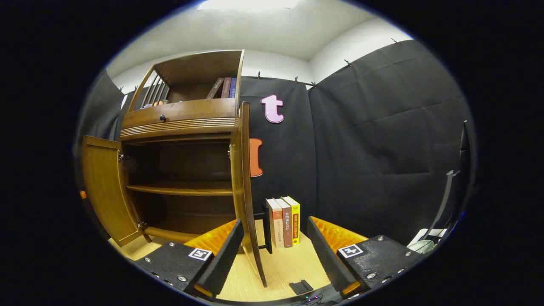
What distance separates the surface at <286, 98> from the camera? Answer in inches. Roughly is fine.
45 in
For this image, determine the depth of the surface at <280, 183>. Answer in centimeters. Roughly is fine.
106 cm
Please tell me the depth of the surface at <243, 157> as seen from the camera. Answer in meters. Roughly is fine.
0.19 m
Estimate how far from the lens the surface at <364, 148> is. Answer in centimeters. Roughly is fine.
74 cm
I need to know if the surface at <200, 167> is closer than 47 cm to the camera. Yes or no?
no
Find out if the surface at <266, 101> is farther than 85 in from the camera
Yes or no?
no
